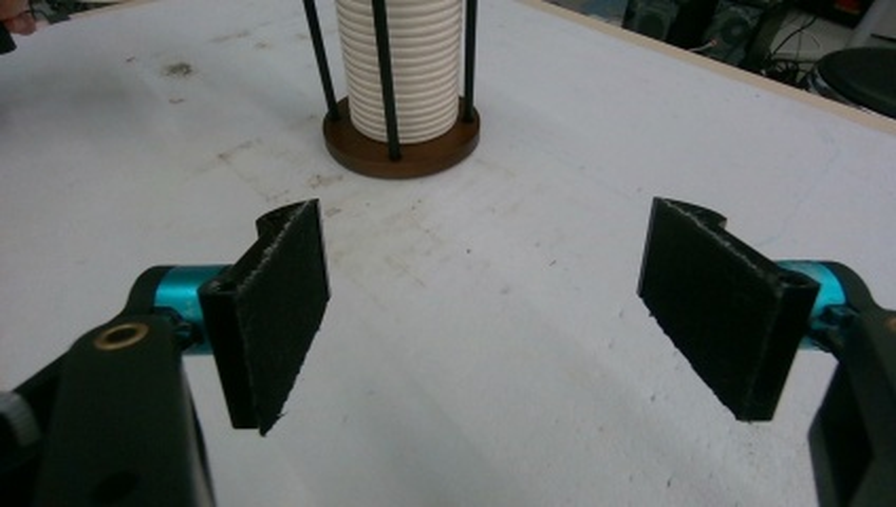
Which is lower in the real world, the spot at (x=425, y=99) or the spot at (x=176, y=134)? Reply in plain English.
It's the spot at (x=176, y=134).
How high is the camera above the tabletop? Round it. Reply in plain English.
The camera is at 18 centimetres.
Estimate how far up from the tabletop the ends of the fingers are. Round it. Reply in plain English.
The tips are 9 centimetres up.
